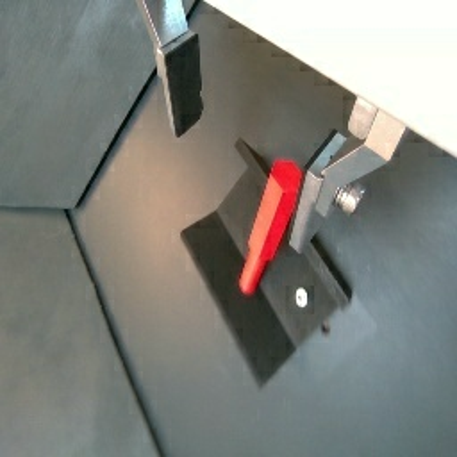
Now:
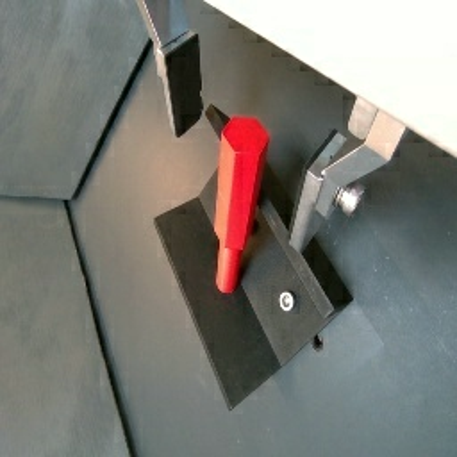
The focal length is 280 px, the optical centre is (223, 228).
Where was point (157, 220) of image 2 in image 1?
[185, 233]
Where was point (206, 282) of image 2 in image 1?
[231, 285]
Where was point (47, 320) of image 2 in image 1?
[60, 327]
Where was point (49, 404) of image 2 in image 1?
[71, 406]
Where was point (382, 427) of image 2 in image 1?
[376, 386]
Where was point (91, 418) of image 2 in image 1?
[114, 414]
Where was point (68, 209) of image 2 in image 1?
[70, 218]
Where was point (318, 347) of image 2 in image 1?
[325, 332]
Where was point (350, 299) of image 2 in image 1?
[350, 291]
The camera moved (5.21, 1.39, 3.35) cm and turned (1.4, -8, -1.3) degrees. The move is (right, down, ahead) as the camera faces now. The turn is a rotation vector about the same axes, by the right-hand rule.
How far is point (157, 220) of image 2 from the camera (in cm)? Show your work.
Same point in image 1: (185, 233)
Lens distortion: small
Corrected for the turn = (185, 233) rotated by (-1.4, 8, 1.3) degrees = (224, 239)
Shift in x = 224 − 157 = 67 px
Pixels from centre = 224 − 223 = 1 px
Depth = (focal length × move right − pixels from centre × move ahead) ÷ shift = (280 × 5.21 − 1 × 3.35) ÷ 67 = (1458.8 − 3.35) ÷ 67 = 1455.45 ÷ 67 = 21.7 cm
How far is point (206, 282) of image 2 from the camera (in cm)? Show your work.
Same point in image 1: (231, 285)
Lens distortion: small, but non-square pixels can throw off triangulation
Estimated depth ≈ 20.3 cm
